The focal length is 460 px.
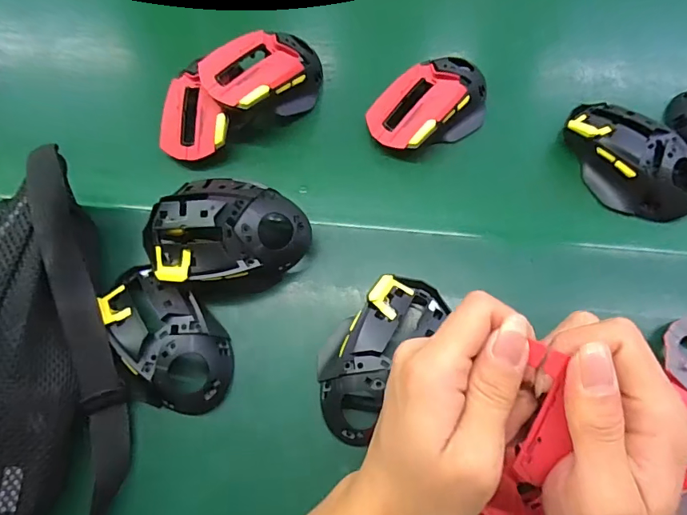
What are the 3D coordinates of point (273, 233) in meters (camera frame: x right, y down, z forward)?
(-0.049, -0.017, 0.322)

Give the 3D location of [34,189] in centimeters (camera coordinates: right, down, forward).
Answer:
(-20.9, -4.6, 31.0)

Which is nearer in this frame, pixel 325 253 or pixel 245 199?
pixel 245 199

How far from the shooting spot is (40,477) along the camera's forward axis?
28.7 centimetres

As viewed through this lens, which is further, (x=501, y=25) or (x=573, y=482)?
(x=501, y=25)

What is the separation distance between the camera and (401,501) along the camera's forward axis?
0.199 m

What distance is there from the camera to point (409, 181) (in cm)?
39.9

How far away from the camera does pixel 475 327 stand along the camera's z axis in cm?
20.2

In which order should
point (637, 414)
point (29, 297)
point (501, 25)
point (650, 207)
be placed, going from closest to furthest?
1. point (637, 414)
2. point (29, 297)
3. point (650, 207)
4. point (501, 25)

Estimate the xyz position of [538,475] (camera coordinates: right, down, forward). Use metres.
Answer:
(0.092, 0.103, 0.217)

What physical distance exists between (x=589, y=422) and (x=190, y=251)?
261 mm

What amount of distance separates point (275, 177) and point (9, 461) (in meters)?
0.266

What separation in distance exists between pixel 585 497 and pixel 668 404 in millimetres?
50

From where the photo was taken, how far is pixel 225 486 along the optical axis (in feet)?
1.021

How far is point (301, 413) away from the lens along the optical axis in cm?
33.0

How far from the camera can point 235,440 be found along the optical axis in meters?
0.323

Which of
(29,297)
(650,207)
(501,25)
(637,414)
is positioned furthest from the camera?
(501,25)

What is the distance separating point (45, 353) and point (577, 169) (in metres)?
0.420

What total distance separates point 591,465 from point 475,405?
4.8 centimetres

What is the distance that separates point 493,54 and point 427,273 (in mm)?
1038

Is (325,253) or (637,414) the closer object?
(637,414)

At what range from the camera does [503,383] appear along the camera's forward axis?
19.7 cm

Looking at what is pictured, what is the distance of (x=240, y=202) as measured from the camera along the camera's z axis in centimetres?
32.2
